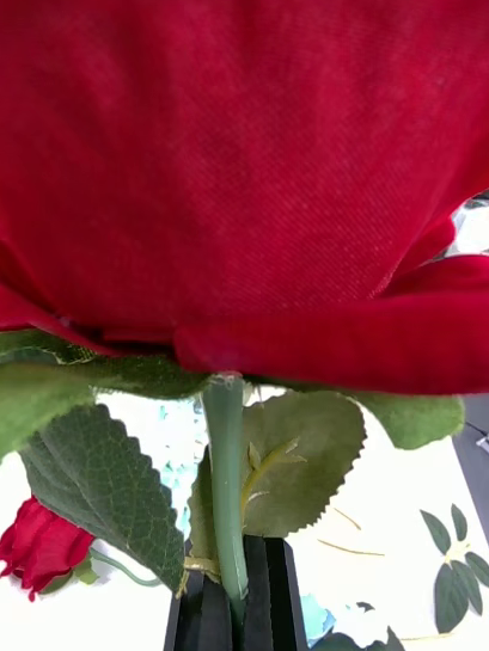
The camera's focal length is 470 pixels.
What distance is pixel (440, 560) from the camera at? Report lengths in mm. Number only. 540
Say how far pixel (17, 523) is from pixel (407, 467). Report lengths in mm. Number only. 501
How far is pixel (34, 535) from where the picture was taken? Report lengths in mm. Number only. 358
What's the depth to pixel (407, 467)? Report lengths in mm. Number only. 658
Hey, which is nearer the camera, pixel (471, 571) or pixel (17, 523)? pixel (17, 523)
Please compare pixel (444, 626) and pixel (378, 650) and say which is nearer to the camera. pixel (378, 650)
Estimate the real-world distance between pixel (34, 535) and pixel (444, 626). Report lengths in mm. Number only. 403
